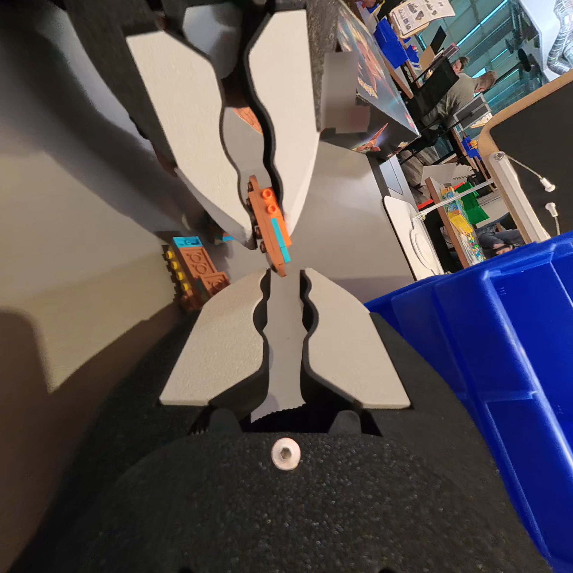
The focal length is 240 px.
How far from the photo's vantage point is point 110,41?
0.081 m

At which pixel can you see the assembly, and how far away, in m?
[269, 226], 0.125 m

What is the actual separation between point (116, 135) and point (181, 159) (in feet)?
0.332

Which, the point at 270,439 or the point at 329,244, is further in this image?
the point at 329,244

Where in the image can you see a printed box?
(372, 77)

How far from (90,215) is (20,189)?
0.092 ft

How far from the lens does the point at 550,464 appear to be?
4.39 inches

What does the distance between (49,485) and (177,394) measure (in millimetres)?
86

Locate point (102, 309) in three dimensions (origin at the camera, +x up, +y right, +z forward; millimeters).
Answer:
(-12, -95, 124)

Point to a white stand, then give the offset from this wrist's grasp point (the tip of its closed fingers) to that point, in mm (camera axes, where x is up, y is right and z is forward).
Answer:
(412, 235), offset (88, 242, 316)

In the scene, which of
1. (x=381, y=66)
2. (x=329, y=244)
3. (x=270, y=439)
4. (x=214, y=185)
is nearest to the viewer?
(x=270, y=439)

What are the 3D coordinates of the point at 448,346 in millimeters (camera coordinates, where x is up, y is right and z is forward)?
(-35, 93, 138)

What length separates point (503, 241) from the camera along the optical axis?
5.743 feet

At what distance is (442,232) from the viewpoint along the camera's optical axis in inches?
63.69

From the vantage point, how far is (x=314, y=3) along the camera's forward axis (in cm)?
9.2

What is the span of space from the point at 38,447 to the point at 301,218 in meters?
0.247

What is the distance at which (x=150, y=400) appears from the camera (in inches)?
2.49

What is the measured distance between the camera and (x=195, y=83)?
9.2 centimetres

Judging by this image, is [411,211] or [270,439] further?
[411,211]

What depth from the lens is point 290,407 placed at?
175 millimetres
